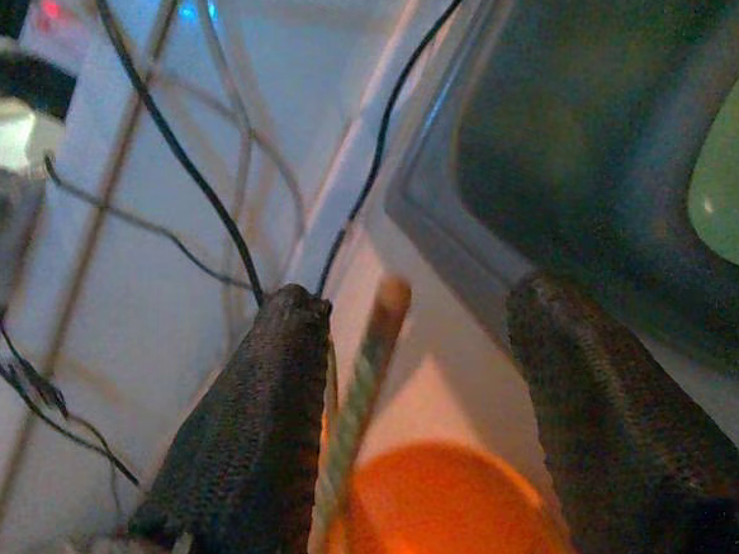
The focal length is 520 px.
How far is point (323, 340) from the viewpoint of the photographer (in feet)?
0.298

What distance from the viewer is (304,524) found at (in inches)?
2.91

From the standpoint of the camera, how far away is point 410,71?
1.358 feet

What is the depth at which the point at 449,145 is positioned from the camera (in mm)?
338

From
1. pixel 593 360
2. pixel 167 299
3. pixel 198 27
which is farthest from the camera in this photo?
pixel 167 299

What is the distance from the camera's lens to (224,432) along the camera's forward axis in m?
0.065

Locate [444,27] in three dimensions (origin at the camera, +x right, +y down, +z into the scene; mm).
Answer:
(60, -198, 398)

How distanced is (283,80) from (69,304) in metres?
0.258

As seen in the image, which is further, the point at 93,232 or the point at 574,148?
the point at 93,232

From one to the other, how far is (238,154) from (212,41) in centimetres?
8.5

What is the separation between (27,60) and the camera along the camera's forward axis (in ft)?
1.353

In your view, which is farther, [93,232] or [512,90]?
[93,232]

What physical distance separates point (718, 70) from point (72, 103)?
45.6cm

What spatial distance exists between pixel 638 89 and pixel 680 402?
357 millimetres

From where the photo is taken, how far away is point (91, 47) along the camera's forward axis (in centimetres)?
35.7

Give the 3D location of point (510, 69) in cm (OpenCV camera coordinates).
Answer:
(9.5, -14.0, 33.9)

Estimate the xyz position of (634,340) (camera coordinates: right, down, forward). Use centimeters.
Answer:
(4.0, 0.9, 7.5)

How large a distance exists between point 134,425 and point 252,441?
494 mm

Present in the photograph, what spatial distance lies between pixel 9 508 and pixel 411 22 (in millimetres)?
592

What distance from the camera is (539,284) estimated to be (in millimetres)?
92

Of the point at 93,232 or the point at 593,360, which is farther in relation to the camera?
the point at 93,232

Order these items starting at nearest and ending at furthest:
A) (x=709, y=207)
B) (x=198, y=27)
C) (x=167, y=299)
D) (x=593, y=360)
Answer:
(x=593, y=360) → (x=709, y=207) → (x=198, y=27) → (x=167, y=299)

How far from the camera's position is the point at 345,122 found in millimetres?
430
